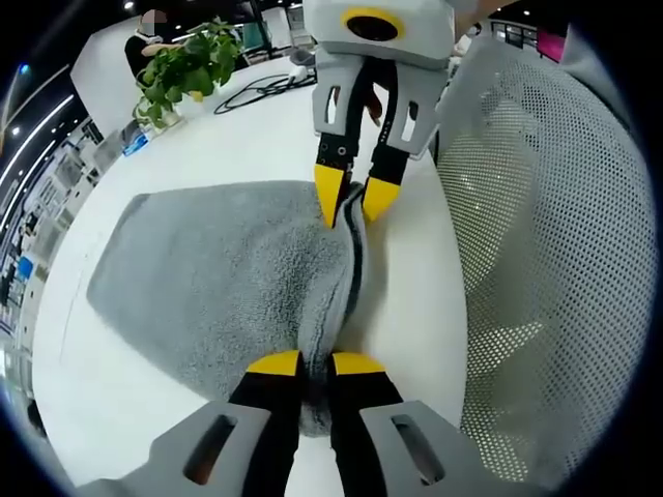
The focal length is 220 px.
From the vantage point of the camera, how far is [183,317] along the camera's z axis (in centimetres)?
13.5

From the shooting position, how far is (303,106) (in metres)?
0.348

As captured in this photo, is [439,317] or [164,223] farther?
[164,223]

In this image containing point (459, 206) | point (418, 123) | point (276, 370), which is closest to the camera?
point (276, 370)

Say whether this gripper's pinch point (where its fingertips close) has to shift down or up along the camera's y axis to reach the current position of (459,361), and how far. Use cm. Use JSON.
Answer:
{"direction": "down", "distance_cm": 1.9}

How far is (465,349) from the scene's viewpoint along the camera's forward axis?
0.111 m

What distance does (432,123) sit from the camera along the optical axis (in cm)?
10.3

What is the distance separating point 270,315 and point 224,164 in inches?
9.58

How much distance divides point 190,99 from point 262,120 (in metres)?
0.417

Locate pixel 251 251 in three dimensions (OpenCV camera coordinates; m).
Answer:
(-0.054, -0.001, 0.157)

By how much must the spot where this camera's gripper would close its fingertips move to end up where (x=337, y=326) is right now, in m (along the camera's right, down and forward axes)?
(0.009, -0.010, -0.010)

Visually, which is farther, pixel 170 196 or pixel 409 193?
pixel 170 196

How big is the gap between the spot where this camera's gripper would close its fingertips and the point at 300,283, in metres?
0.036

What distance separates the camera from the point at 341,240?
0.149 m

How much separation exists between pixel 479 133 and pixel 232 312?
27.1 cm

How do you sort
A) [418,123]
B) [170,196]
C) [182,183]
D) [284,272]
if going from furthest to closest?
[182,183]
[170,196]
[284,272]
[418,123]

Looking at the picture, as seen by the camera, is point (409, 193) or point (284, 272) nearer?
point (284, 272)

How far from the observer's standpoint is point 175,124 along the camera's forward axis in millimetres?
539

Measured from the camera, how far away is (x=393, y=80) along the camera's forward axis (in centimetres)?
10.1

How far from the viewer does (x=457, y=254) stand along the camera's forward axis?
0.148m

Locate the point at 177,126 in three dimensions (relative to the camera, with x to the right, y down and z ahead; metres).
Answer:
(-0.476, -0.405, 0.507)

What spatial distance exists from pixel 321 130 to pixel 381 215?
0.085 m

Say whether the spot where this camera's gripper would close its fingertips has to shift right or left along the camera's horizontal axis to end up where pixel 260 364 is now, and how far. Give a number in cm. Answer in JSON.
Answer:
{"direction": "left", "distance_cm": 2.6}

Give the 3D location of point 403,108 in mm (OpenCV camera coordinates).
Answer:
(48, -87, 106)

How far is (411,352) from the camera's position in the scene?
0.118 metres

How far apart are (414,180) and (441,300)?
122mm

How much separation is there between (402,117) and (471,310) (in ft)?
0.448
